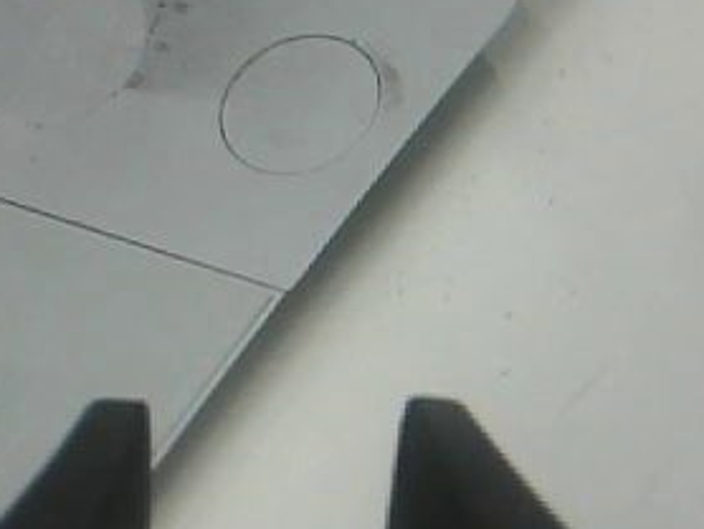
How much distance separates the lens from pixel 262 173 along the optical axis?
27.3 cm

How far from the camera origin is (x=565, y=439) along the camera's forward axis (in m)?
0.244

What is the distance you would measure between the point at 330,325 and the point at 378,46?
7.8 centimetres

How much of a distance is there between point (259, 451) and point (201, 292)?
0.048 m

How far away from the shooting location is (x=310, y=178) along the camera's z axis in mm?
278

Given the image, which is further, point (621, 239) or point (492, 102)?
point (492, 102)

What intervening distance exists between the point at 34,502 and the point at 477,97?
0.697 feet

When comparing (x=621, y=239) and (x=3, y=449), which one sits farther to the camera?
(x=3, y=449)

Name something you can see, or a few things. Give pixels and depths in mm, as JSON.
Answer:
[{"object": "round door button", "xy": [307, 99], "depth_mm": 263}]

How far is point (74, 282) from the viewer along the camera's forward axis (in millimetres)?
278

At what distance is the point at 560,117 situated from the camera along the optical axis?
26.9 centimetres

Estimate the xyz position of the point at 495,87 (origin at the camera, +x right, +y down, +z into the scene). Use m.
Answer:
(0.033, -0.040, 0.288)

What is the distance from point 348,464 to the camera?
0.289m

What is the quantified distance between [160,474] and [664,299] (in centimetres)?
16.4

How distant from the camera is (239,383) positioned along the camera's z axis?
0.332m

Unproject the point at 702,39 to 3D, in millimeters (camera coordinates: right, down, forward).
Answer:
(67, -44, 246)

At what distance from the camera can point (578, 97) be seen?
0.267 meters
